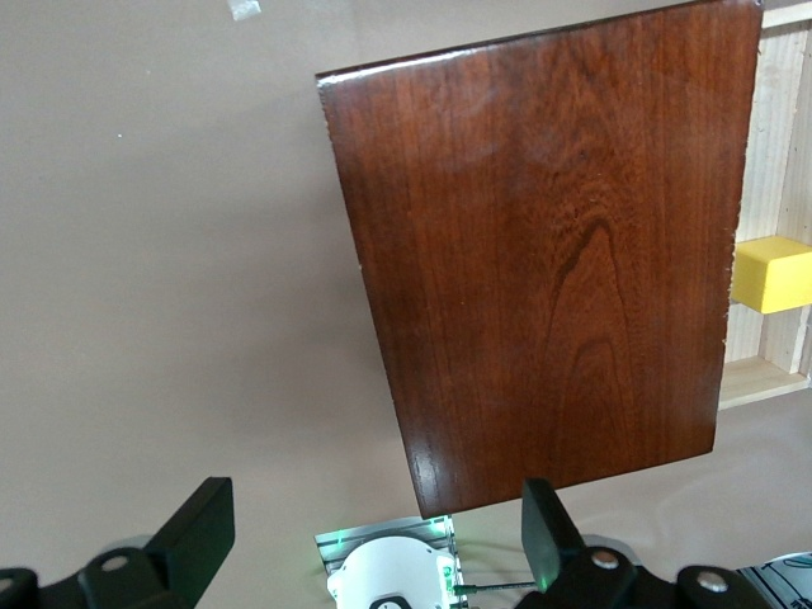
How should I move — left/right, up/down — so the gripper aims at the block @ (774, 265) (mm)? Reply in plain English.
Shift 308 millimetres right and 78 millimetres up.
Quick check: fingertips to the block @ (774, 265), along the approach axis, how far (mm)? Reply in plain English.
Estimated 242 millimetres.
